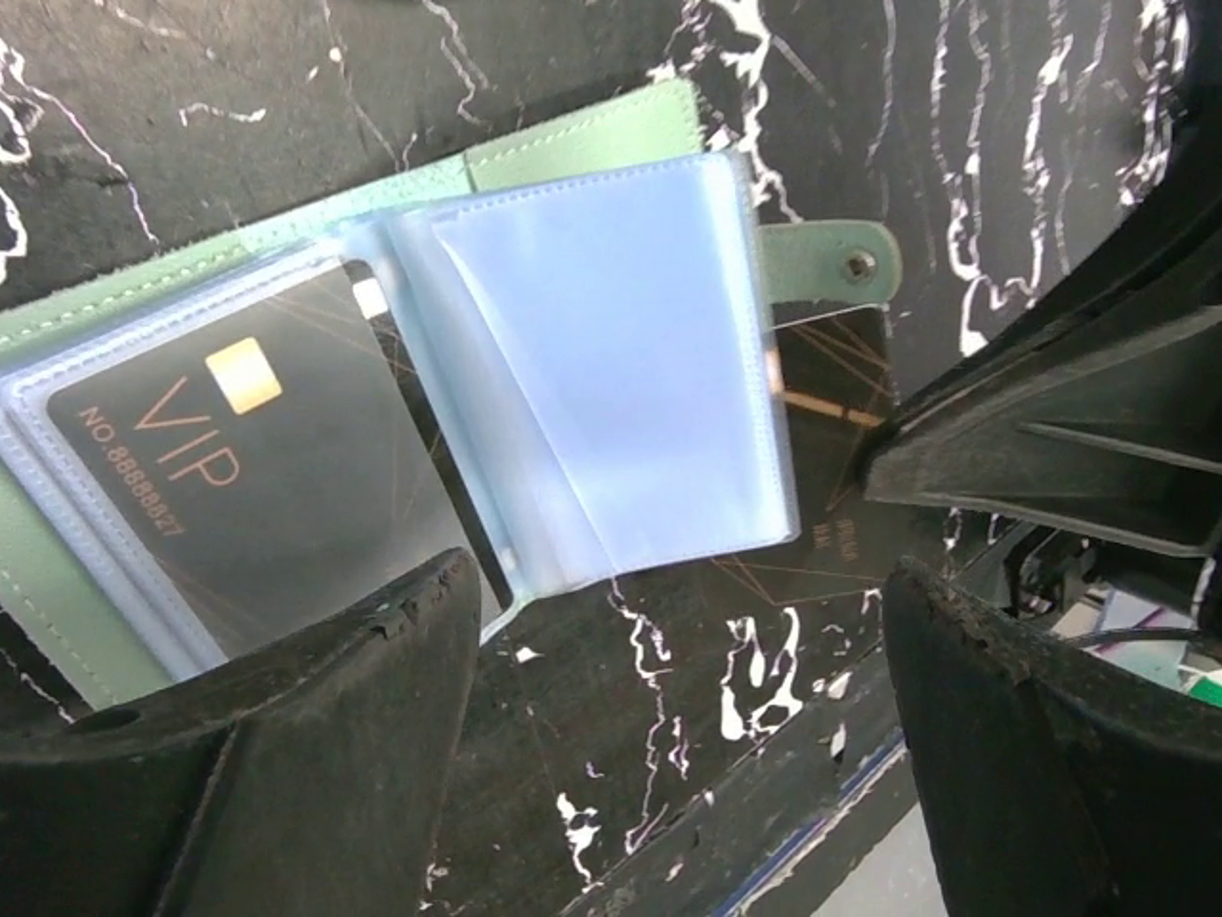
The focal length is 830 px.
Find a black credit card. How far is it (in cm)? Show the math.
Location: (252, 438)
Edges: (154, 558), (438, 429)
Apparent span = sqrt((438 - 154)**2 + (558 - 429)**2) = 312 px
Real span ~ 5.3 cm
Depth = focal length * real span / apparent span = 830 * 5.3 / 312 = 14.1 cm
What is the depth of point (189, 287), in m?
0.14
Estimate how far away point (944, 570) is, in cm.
35.9
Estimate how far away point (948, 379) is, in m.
0.18
